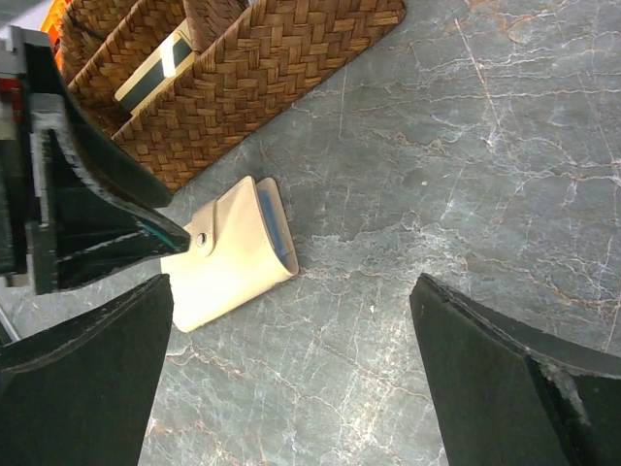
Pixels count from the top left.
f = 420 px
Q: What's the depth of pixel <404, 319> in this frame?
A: approx. 226mm
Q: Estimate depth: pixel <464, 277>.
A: approx. 213mm
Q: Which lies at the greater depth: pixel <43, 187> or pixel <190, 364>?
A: pixel <190, 364>
